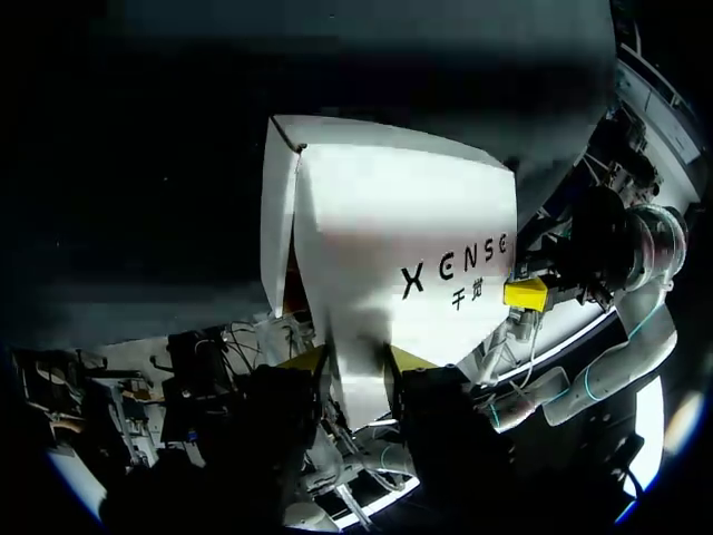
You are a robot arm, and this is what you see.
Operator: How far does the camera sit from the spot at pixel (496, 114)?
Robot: 15.8 centimetres
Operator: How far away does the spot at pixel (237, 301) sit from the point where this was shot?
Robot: 20.6 centimetres
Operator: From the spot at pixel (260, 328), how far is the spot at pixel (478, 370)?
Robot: 133.0 centimetres
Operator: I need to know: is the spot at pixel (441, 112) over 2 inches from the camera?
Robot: yes
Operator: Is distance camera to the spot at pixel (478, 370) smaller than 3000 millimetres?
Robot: yes
